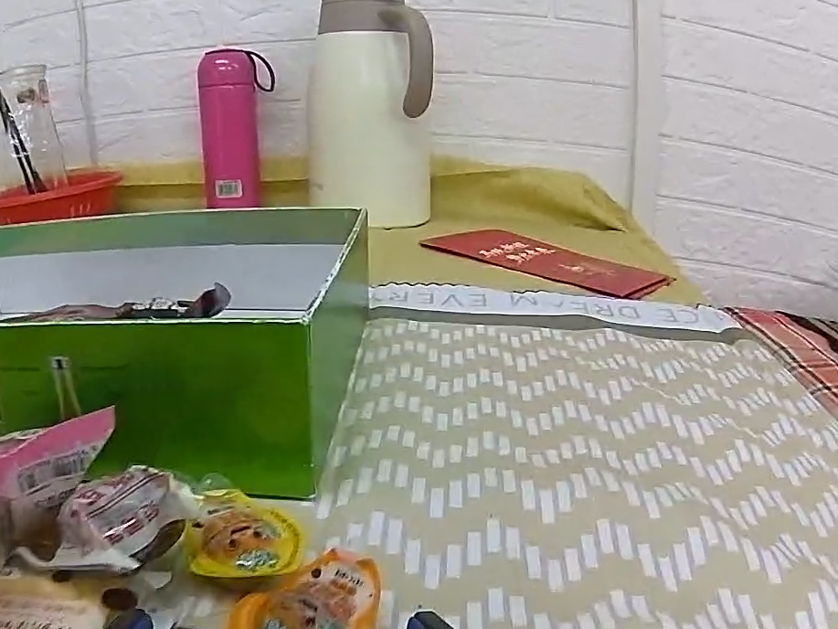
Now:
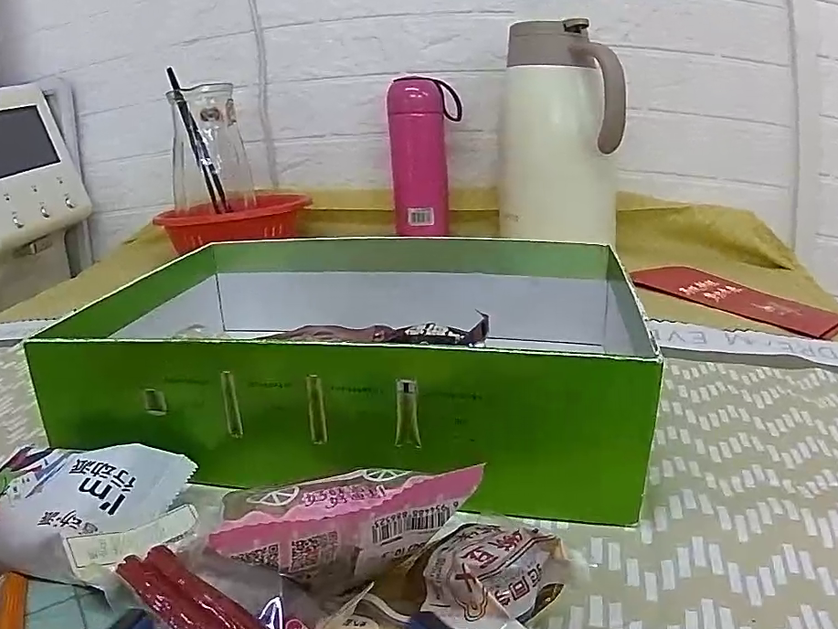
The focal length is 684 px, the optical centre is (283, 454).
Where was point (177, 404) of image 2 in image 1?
out of view
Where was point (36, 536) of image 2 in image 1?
out of view
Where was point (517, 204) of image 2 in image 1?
[322, 172]
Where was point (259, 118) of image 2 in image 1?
[79, 97]
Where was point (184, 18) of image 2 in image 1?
[11, 0]
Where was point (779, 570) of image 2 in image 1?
[474, 549]
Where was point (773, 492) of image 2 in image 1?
[496, 461]
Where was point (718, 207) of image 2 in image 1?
[547, 169]
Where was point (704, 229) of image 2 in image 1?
[529, 192]
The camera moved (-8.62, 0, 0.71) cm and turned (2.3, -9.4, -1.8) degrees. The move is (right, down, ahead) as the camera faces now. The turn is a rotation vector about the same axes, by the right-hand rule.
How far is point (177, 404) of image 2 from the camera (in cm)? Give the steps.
Same point in image 1: out of view, so can't triangulate
Estimated depth ≈ 29.2 cm
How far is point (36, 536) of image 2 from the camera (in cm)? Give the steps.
Same point in image 1: out of view, so can't triangulate
Estimated depth ≈ 24.8 cm
